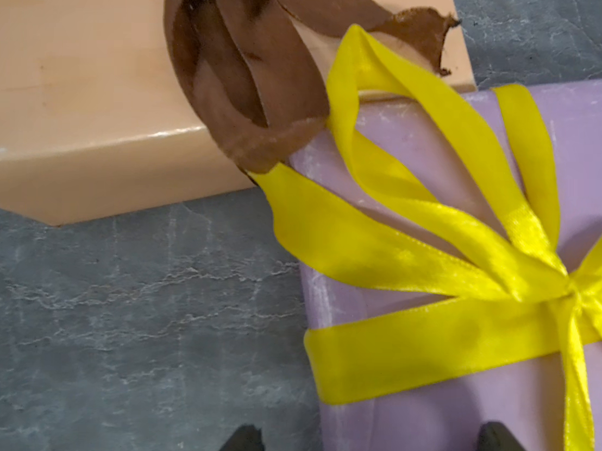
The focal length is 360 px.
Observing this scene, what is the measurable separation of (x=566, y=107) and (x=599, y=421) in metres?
0.085

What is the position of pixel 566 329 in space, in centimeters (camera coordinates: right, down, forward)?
(6.8, 2.5, 8.3)

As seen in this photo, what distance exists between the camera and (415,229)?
9.3 centimetres

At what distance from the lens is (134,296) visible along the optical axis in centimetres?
17.5

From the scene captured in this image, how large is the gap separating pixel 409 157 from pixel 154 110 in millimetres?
79

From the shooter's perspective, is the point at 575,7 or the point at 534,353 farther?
the point at 575,7

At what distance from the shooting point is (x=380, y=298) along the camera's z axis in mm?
92

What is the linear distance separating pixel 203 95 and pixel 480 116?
0.262 feet

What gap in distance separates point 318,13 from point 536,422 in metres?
0.128

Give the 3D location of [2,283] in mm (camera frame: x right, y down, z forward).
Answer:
(-124, 24, 178)

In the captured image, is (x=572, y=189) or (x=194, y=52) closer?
(x=572, y=189)

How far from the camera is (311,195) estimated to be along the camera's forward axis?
0.098 m

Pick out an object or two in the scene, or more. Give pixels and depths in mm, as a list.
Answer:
- tan box (62, 76): 124 mm
- yellow bow (564, 280): 84 mm

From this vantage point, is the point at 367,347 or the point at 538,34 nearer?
the point at 367,347

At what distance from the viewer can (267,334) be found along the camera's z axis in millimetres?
171

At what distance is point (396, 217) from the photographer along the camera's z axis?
94 mm

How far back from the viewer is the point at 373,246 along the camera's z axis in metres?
0.092

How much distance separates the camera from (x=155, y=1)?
5.04 inches
